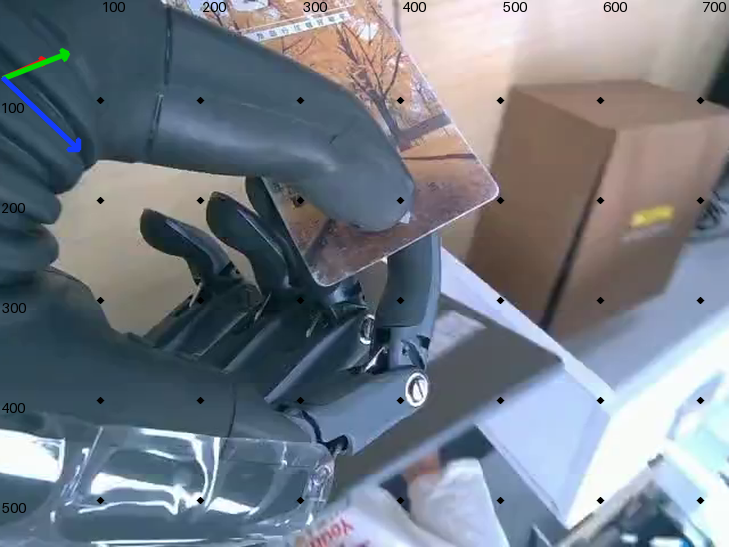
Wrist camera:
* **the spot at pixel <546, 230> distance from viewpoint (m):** 0.467
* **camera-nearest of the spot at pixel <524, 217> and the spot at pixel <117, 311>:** spot at pixel <117, 311>
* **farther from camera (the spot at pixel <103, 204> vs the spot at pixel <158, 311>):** spot at pixel <158, 311>
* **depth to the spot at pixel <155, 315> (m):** 0.421
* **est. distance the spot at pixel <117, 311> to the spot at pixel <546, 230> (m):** 0.385
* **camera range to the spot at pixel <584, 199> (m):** 0.420
